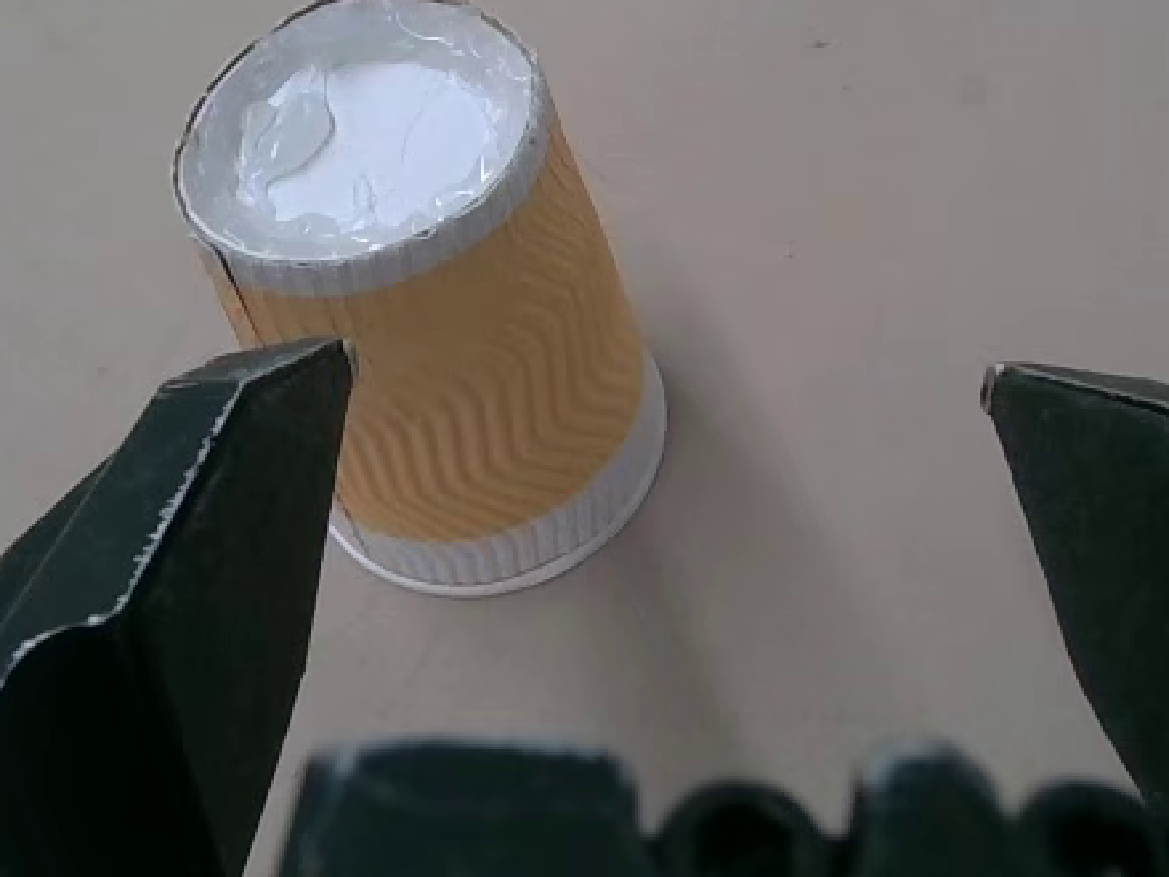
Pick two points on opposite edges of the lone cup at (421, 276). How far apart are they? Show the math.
Physical size ≈ 10.5 cm
Endpoints: (303, 11), (554, 574)
Size in pixels = √((554 - 303)² + (574 - 11)²) = 616 px
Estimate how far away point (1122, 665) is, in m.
0.080
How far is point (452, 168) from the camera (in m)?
0.143
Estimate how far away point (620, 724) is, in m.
0.174
